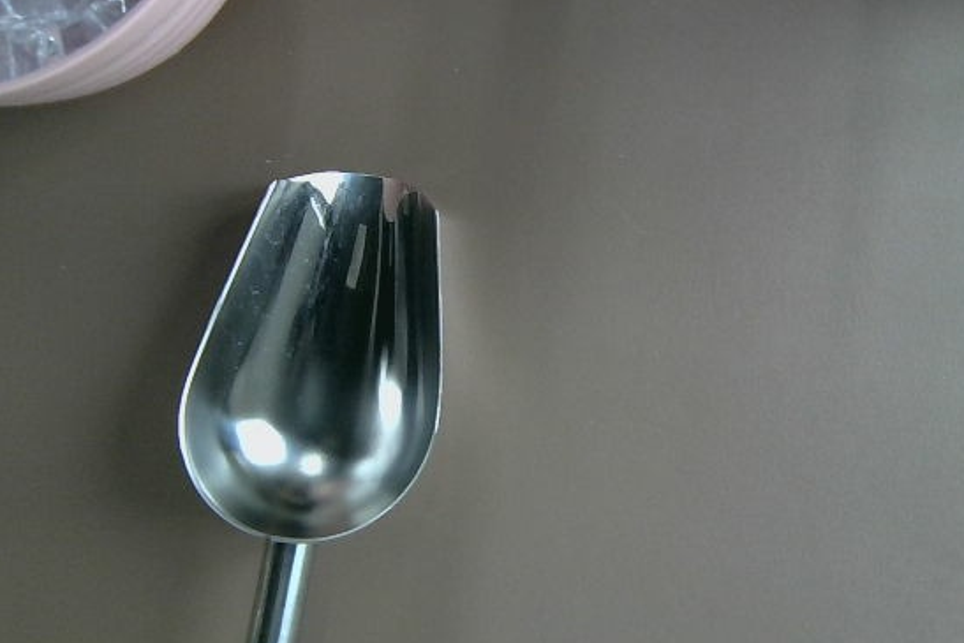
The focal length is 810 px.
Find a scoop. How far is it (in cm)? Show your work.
Location: (314, 384)
Endpoints: (182, 395), (410, 486)
Size in pixels = √((410 − 182)² + (486 − 395)²) = 245 px
Physical size ≈ 9.3 cm
Depth = focal length × physical size ÷ size in pixels = 810 × 9.3 ÷ 245 = 30.7 cm
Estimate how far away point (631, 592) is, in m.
0.345
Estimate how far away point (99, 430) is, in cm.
34.8
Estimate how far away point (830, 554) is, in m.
0.344
